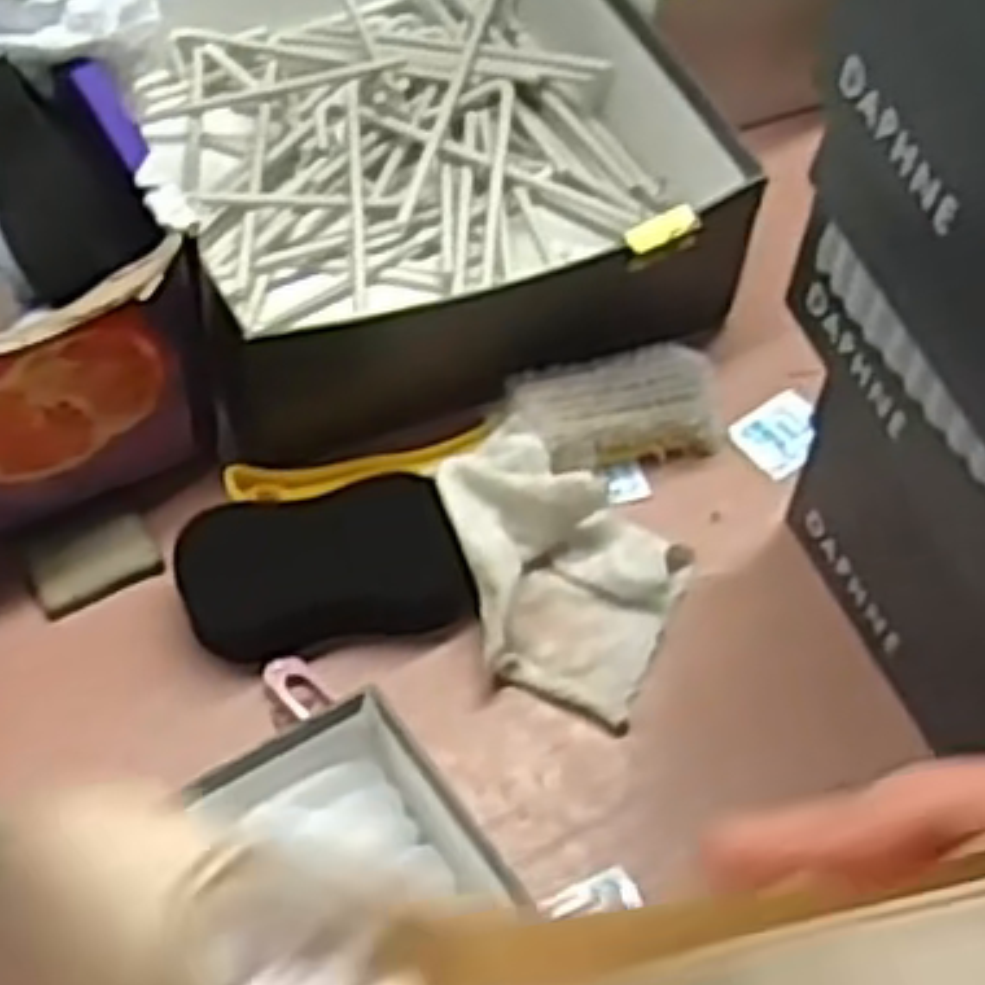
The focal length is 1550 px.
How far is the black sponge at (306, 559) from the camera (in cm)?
67.7
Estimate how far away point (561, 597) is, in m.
0.65
